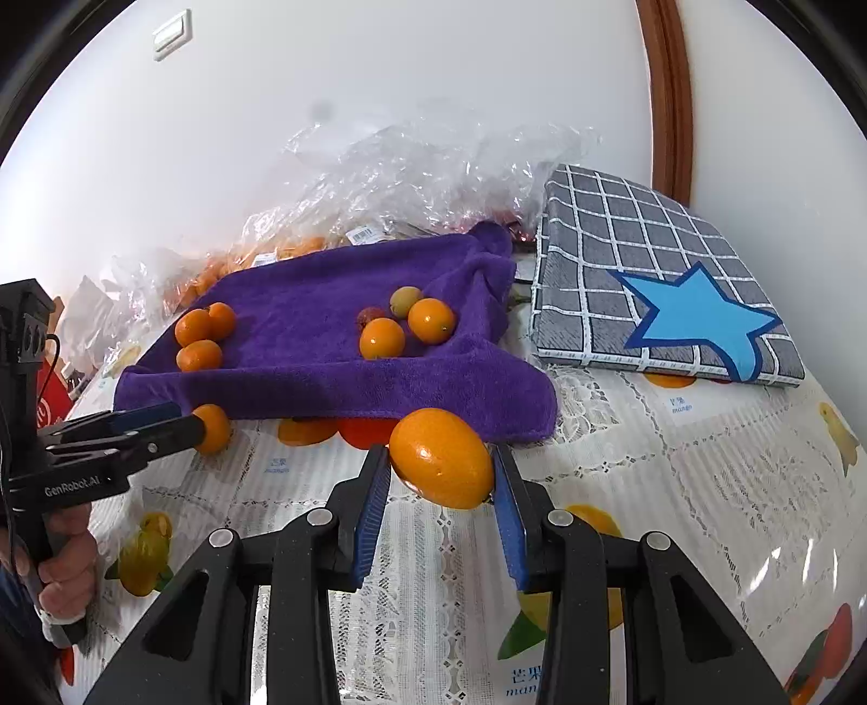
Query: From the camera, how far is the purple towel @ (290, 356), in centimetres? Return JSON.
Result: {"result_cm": 25.5}
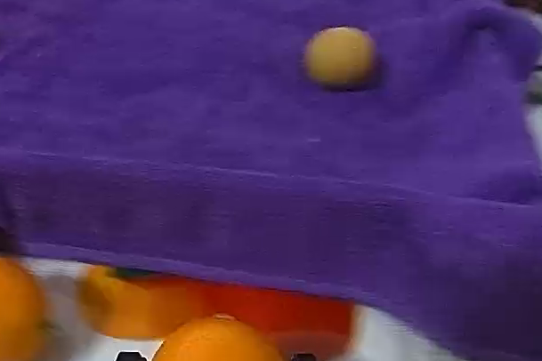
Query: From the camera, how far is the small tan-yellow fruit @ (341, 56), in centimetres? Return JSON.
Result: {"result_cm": 20.7}
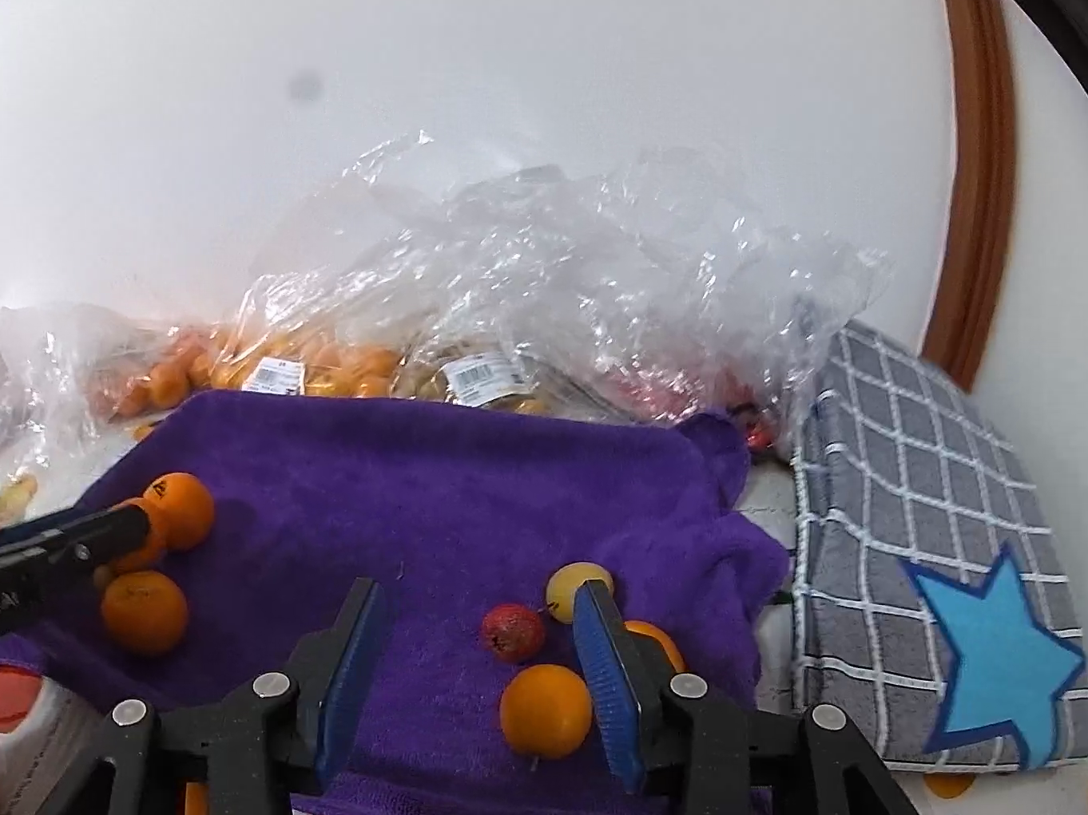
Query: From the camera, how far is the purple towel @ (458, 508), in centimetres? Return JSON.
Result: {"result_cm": 26.0}
